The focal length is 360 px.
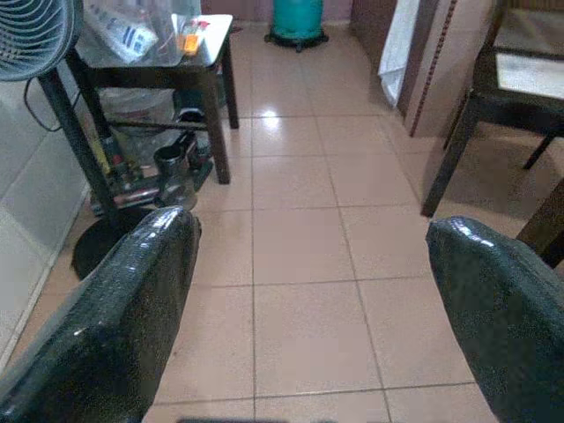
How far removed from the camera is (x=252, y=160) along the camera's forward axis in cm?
127.0

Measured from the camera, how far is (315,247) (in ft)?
3.28

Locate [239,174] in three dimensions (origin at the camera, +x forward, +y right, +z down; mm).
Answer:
(1217, -146, -109)

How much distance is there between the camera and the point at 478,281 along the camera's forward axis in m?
0.08

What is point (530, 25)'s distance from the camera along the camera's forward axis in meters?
1.04

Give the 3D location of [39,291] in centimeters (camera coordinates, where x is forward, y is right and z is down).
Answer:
(89.9, -61.2, 21.2)

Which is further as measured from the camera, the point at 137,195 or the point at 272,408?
the point at 137,195

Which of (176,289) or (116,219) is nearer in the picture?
(176,289)

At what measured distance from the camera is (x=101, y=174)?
0.85 meters

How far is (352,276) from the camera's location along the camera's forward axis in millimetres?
937

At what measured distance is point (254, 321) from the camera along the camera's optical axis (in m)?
0.86

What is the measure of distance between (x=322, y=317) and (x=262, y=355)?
16.8 centimetres

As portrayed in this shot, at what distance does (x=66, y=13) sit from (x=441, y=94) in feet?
3.76

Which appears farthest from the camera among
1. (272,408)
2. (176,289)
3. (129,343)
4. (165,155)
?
(165,155)

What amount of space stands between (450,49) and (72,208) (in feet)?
4.18

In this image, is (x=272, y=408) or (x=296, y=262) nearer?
(x=272, y=408)

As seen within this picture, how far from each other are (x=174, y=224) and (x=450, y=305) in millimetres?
72

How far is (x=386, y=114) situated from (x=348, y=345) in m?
0.99

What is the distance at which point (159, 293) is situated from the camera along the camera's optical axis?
0.238 feet

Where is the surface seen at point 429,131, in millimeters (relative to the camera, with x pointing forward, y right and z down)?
(1353, 555, -284)

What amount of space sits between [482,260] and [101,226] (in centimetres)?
109.6

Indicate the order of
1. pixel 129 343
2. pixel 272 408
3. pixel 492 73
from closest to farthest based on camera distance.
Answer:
pixel 129 343, pixel 272 408, pixel 492 73

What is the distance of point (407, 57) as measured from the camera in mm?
1334
